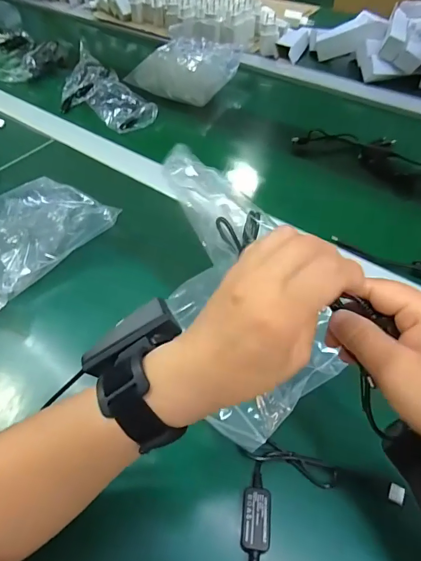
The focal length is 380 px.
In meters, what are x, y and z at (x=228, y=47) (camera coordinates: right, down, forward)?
(0.039, -0.511, 0.832)

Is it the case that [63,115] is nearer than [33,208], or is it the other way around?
[33,208]

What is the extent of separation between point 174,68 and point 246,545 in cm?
77.0

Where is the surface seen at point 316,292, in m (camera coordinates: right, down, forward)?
(0.051, 0.006, 0.181)

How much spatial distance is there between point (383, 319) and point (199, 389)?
0.117m

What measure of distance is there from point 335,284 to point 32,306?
1.305 feet

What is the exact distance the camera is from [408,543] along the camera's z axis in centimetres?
29.5

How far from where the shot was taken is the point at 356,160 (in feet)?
2.085

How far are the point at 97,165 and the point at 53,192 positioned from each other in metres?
0.139

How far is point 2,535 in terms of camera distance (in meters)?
0.224

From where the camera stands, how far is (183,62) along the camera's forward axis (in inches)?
30.20

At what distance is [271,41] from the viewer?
861mm

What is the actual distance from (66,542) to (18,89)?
34.68 inches

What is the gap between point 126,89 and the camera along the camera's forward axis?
0.743 meters

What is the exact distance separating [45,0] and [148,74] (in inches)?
29.56

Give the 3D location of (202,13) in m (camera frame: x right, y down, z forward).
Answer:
(-0.019, -0.633, 0.899)

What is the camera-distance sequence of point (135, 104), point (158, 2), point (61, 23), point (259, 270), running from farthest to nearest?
1. point (61, 23)
2. point (158, 2)
3. point (135, 104)
4. point (259, 270)

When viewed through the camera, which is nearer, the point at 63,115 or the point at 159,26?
the point at 63,115

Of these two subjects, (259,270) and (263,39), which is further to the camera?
(263,39)

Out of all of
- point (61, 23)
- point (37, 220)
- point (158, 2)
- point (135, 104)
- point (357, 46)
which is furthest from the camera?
point (61, 23)

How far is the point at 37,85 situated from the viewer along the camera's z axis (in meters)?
0.860

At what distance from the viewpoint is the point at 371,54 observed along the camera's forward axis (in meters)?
0.756

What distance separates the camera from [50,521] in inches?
9.48
